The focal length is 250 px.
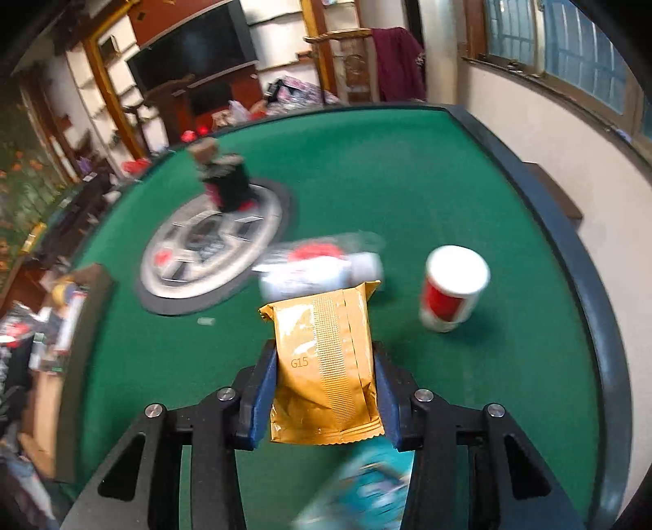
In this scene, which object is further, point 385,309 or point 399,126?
point 399,126

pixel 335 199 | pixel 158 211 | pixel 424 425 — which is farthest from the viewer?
pixel 158 211

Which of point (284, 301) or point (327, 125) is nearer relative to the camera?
point (284, 301)

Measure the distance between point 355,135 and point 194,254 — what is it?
31.8 centimetres

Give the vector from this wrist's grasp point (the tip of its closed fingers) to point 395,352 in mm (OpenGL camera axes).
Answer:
(48, -11, -30)

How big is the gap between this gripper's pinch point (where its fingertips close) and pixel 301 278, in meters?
0.058

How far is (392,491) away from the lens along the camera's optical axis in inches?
3.62

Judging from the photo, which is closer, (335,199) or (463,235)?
(463,235)

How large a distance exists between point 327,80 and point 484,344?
2121 millimetres

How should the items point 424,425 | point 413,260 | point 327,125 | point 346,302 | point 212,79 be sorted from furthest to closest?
point 212,79, point 327,125, point 413,260, point 346,302, point 424,425

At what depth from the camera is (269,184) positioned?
0.316 metres

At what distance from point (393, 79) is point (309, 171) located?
0.901 metres

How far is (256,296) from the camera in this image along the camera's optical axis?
0.208 m

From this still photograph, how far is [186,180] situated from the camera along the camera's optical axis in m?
0.400

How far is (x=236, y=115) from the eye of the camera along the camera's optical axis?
4.915ft

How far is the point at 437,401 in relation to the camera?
0.223 feet

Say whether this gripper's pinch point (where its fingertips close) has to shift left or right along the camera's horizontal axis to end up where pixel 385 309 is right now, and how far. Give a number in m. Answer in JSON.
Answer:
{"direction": "right", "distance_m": 0.046}

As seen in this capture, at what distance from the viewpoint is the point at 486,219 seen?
0.701ft

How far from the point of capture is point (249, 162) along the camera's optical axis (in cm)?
37.5

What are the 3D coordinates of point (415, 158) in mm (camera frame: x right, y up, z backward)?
(129, 171, -300)

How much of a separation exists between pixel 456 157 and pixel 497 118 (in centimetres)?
137.0

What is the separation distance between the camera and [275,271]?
0.176 m

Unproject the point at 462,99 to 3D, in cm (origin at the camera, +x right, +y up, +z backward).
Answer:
(104.0, 134.8, -126.0)

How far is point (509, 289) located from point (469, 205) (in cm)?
11.0

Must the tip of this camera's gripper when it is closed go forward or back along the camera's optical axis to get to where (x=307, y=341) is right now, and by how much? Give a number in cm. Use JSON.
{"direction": "back", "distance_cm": 2.5}

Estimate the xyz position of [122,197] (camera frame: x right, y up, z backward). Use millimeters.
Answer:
(-515, 217, -464)

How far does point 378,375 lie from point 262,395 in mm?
45
